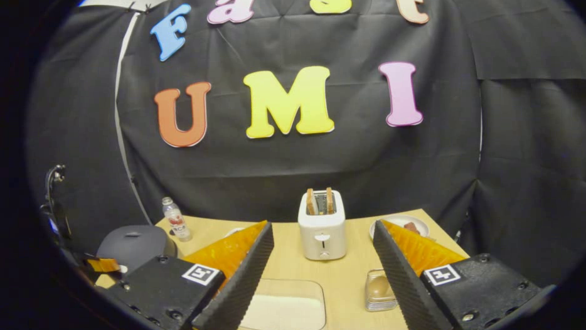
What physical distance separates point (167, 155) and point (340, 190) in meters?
0.79

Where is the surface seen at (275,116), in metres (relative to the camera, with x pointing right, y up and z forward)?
(-0.073, 0.221, 0.793)

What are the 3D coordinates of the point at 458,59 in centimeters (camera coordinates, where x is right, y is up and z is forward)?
(79.8, 58.0, 60.1)

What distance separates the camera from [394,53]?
2.220ft

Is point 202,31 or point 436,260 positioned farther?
point 202,31

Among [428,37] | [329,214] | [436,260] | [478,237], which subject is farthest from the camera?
[478,237]

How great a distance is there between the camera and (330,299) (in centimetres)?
37.3

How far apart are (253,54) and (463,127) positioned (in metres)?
1.04

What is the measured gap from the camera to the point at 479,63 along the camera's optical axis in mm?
547

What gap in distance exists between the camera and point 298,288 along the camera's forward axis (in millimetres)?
413

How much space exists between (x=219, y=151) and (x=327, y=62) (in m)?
0.62

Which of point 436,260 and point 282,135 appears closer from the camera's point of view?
point 436,260

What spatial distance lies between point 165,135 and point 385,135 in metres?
0.96

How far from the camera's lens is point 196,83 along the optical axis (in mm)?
744

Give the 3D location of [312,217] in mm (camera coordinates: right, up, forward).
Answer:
(49, -158, 516)

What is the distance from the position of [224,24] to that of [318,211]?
38.44 inches

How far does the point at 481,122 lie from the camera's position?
65.0 centimetres

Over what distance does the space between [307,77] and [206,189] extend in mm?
704

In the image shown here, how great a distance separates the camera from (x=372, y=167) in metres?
0.79

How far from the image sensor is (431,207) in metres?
0.80

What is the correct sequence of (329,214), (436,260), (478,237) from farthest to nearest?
(478,237)
(329,214)
(436,260)

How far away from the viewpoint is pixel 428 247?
0.291 feet
